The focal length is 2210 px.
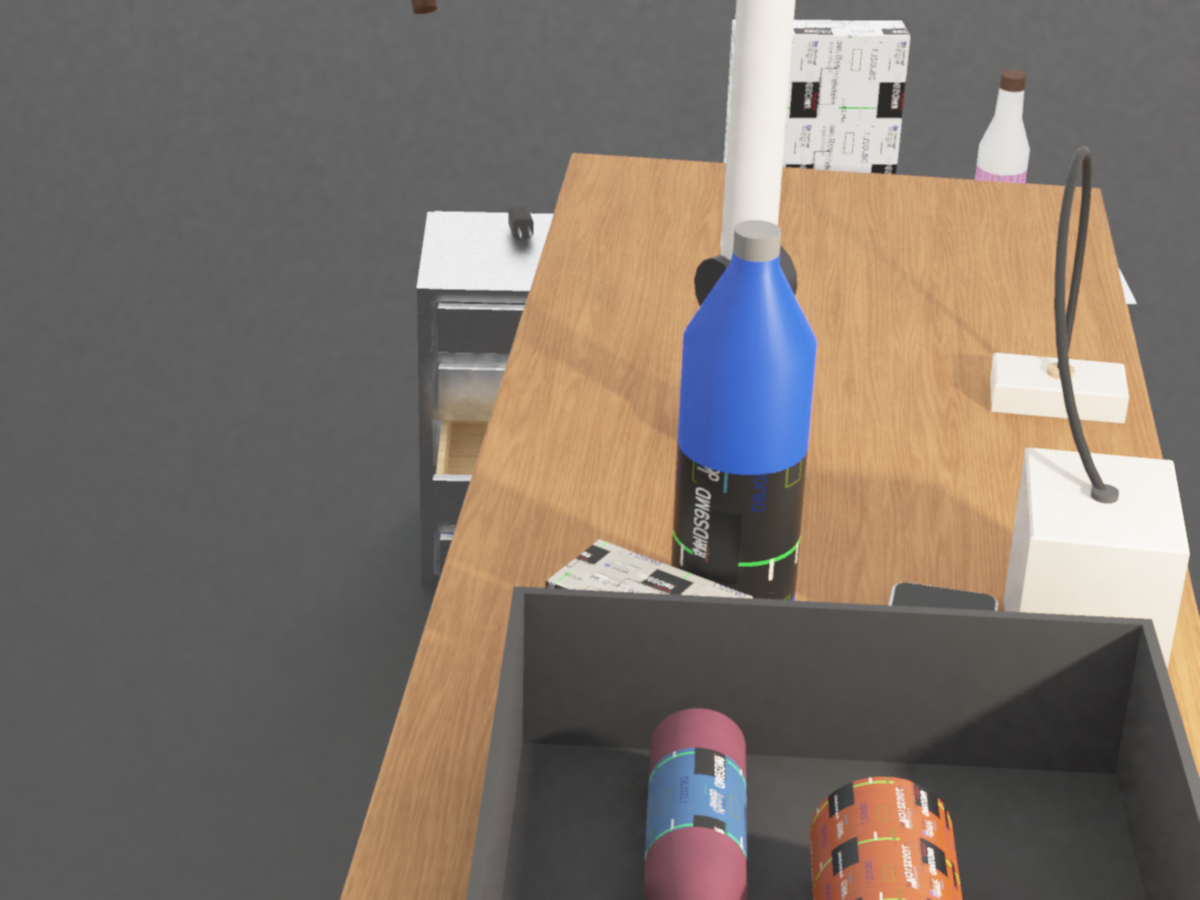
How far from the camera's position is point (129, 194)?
151.21 inches

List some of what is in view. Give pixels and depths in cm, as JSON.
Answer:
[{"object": "bottle", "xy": [744, 425], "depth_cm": 143.0}]

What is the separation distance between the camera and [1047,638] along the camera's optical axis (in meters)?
1.380

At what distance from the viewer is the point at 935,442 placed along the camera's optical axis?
1.810 meters

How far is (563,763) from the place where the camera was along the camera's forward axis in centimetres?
142.3

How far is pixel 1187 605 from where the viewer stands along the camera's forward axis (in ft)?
5.282

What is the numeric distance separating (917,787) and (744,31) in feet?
1.984

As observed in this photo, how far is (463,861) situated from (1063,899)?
0.362 m

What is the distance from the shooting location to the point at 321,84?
14.212 ft

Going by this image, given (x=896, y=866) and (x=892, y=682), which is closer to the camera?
(x=896, y=866)

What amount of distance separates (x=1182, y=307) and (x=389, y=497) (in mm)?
1390

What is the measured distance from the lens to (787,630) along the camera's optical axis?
138.7 centimetres

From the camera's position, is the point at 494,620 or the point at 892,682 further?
the point at 494,620

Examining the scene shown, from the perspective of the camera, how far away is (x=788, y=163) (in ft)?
8.694

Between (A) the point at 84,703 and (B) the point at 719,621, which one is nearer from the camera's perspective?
(B) the point at 719,621

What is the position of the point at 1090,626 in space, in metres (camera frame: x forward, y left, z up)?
(1.374, -0.306, -0.110)

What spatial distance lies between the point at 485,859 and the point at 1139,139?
332.8 centimetres

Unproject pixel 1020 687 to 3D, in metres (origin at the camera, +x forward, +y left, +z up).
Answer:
(1.400, -0.267, -0.151)
